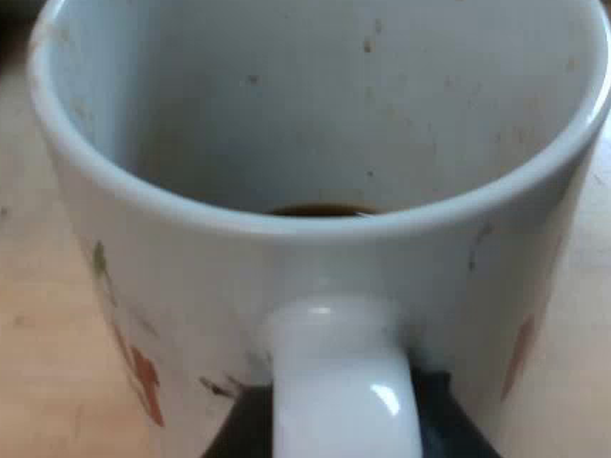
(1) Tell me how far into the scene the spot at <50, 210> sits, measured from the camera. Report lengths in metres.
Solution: 0.241 m
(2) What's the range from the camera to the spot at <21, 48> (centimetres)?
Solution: 27.6 cm
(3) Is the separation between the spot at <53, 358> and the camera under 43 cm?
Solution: yes
